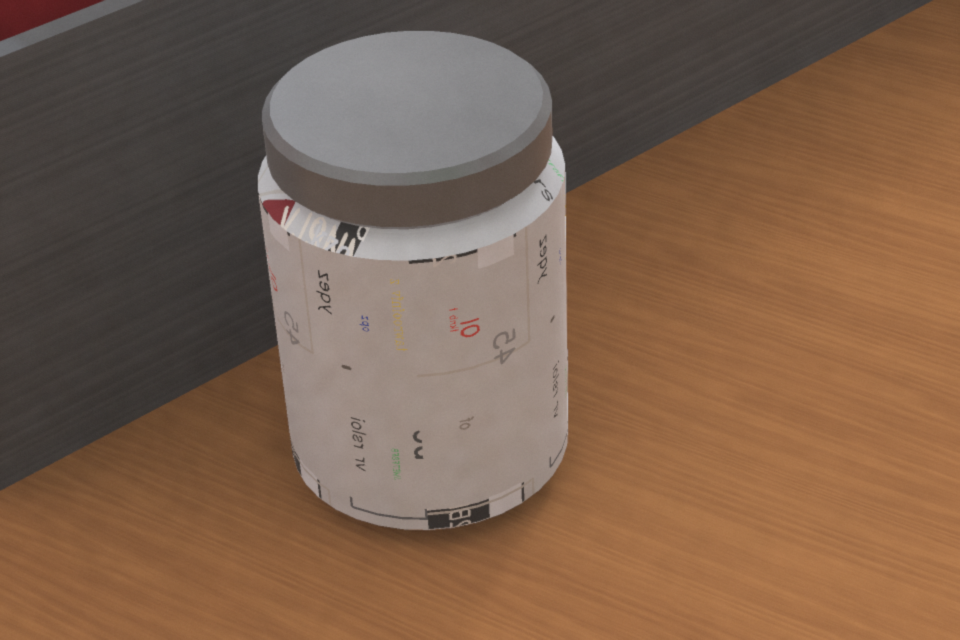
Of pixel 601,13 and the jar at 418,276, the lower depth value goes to the jar at 418,276.
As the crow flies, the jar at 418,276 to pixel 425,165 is 0.026 meters.
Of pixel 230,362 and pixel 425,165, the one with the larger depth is pixel 230,362.
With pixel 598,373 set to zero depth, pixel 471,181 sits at -0.111 meters.
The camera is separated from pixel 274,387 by 0.527 meters.
